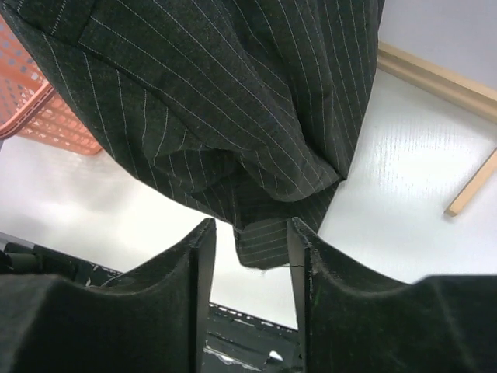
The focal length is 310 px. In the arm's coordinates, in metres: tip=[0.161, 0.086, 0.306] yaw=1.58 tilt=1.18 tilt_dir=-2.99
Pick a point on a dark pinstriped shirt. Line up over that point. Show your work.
Dark pinstriped shirt: pixel (228, 102)
Spot straight below the gripper: (325, 254)
Error right in the picture ≈ -0.014 m
Error up in the picture ≈ 0.070 m
Picture right, in the arm's axes = (cos(yaw), sin(yaw)) = (cos(1.58), sin(1.58)) = (-0.009, 1.000)
Picture up, in the arm's axes = (-sin(yaw), cos(yaw)) = (-1.000, -0.009)
Move = error right · picture right + error up · picture up = -0.014 · (-0.009, 1.000) + 0.070 · (-1.000, -0.009) = (-0.070, -0.015) m
Target = tip + move = (0.161, 0.086) + (-0.070, -0.015) = (0.091, 0.071) m
Length of the move = √((-0.070)² + (-0.015)²) = 0.072 m
Lined up to begin with (within 0.02 m)? 0.072 ≥ 0.02, so no
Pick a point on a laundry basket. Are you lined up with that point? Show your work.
Laundry basket: pixel (35, 114)
Spot straight below the gripper: (325, 254)
Error right in the picture ≈ -0.375 m
Error up in the picture ≈ 0.193 m
Picture right, in the arm's axes = (cos(yaw), sin(yaw)) = (cos(1.58), sin(1.58)) = (-0.009, 1.000)
Picture up, in the arm's axes = (-sin(yaw), cos(yaw)) = (-1.000, -0.009)
Move = error right · picture right + error up · picture up = -0.375 · (-0.009, 1.000) + 0.193 · (-1.000, -0.009) = (-0.190, -0.377) m
Target = tip + move = (0.161, 0.086) + (-0.190, -0.377) = (-0.029, -0.291) m
Length of the move = √((-0.190)² + (-0.377)²) = 0.422 m
Lined up (within 0.02 m)? 0.422 ≥ 0.02, so no
